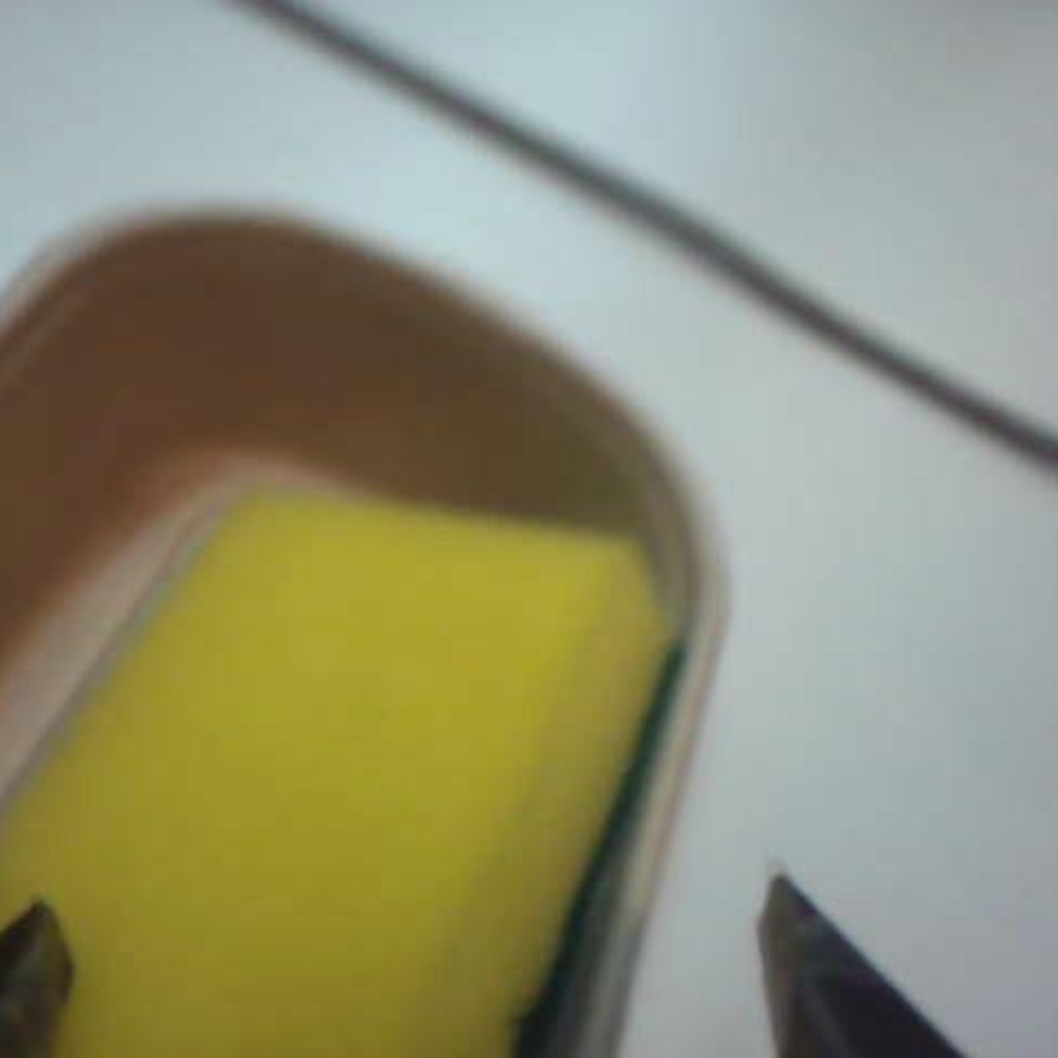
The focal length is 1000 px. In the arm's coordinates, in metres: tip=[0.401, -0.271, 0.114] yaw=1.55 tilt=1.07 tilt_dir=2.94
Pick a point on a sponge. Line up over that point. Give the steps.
Sponge: at (333, 774)
Going straight down, the gripper lands at: (374, 952)
Error right in the image ≈ -0.005 m
Error up in the image ≈ 0.019 m
Image right, in the arm's axes = (cos(yaw), sin(yaw)) = (cos(1.55), sin(1.55)) = (0.021, 1.000)
Image up, in the arm's axes = (-sin(yaw), cos(yaw)) = (-1.000, 0.021)
Move = error right × image right + error up × image up = -0.005 × (0.021, 1.000) + 0.019 × (-1.000, 0.021) = (-0.019, -0.005) m
Target = tip + move = (0.401, -0.271) + (-0.019, -0.005) = (0.382, -0.276) m
Distance to move = √((-0.019)² + (-0.005)²) = 0.01965 m
Lined up to begin with (within 0.02 m)? 0.01965 < 0.02, so yes
